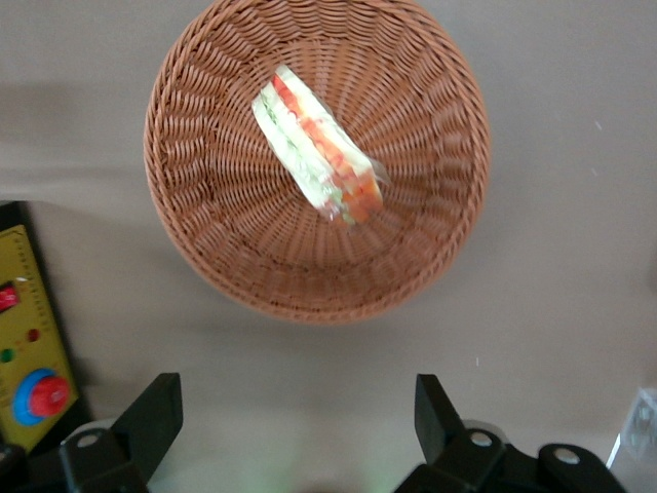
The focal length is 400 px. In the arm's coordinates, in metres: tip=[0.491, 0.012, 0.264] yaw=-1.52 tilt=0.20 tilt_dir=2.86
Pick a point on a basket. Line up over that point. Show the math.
Basket: at (206, 248)
Where the gripper would land: (334, 215)
Offset right in the picture ≈ -0.119 m
Offset up in the picture ≈ -0.021 m
Picture right, in the arm's axes = (cos(yaw), sin(yaw)) = (cos(-1.52), sin(-1.52)) = (0.051, -0.999)
Picture up, in the arm's axes = (-sin(yaw), cos(yaw)) = (0.999, 0.051)
Move = offset right × picture right + offset up × picture up = -0.119 × (0.051, -0.999) + (-0.021) × (0.999, 0.051) = (-0.027, 0.118) m
New position = tip + move = (0.491, 0.012) + (-0.027, 0.118) = (0.464, 0.130) m
Length of the move = √((-0.027)² + 0.118²) = 0.121 m
Lined up before moving (within 0.02 m)? 0.121 ≥ 0.02, so no
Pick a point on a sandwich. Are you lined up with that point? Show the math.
Sandwich: at (318, 143)
Where the gripper would land: (334, 215)
Offset right in the picture ≈ -0.005 m
Offset up in the picture ≈ 0.081 m
Picture right, in the arm's axes = (cos(yaw), sin(yaw)) = (cos(-1.52), sin(-1.52)) = (0.051, -0.999)
Picture up, in the arm's axes = (-sin(yaw), cos(yaw)) = (0.999, 0.051)
Move = offset right × picture right + offset up × picture up = -0.005 × (0.051, -0.999) + 0.081 × (0.999, 0.051) = (0.081, 0.009) m
New position = tip + move = (0.491, 0.012) + (0.081, 0.009) = (0.572, 0.021) m
Length of the move = √(0.081² + 0.009²) = 0.081 m
Lined up (within 0.02 m)? 0.081 ≥ 0.02, so no
